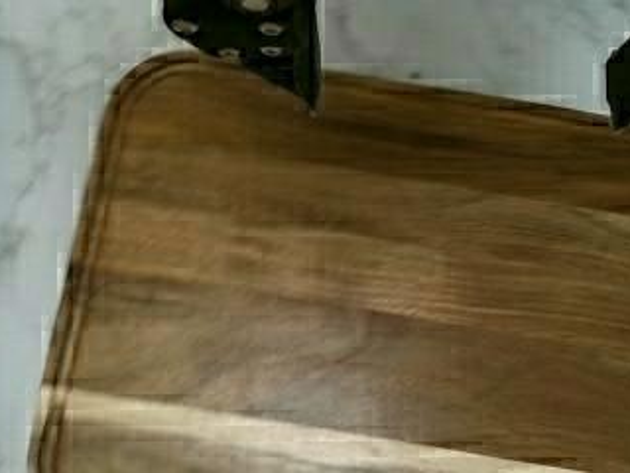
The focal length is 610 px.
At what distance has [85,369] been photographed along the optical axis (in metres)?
0.354

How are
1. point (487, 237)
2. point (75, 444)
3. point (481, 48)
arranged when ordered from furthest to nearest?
point (481, 48), point (487, 237), point (75, 444)

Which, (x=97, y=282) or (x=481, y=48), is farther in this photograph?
(x=481, y=48)

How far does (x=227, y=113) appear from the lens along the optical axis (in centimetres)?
38.5

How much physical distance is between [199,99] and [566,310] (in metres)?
0.263

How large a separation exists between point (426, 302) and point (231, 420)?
13.3 centimetres

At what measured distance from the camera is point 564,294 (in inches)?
14.57

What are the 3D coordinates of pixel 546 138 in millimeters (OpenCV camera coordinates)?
(150, -63, 388)

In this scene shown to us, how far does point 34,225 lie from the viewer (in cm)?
38.1

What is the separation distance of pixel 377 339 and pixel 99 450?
16.8 cm

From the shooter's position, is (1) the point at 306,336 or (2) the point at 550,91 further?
(2) the point at 550,91

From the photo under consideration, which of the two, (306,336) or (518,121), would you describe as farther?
(518,121)

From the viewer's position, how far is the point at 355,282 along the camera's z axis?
36.8cm

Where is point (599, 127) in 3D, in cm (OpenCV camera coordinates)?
(18.6, -7.2, 39.1)

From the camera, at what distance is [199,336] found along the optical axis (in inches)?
14.14

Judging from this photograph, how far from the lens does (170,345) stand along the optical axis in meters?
0.358

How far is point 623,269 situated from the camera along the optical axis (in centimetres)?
37.4

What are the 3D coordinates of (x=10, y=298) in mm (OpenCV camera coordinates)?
(-181, 37, 373)

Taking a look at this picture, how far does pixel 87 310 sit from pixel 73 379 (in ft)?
0.128

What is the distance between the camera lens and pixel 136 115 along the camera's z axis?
38.3 cm

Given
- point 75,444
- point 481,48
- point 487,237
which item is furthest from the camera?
point 481,48

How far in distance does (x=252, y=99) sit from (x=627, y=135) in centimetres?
24.5

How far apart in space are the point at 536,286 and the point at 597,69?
0.156 m
